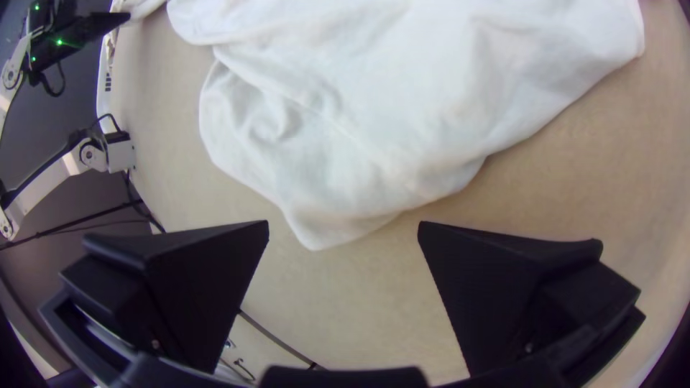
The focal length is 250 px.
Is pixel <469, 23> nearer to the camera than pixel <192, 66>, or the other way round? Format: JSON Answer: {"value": "pixel <469, 23>"}
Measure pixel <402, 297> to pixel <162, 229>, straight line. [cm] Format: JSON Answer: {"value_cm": 38.3}
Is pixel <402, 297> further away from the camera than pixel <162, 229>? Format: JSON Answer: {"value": false}
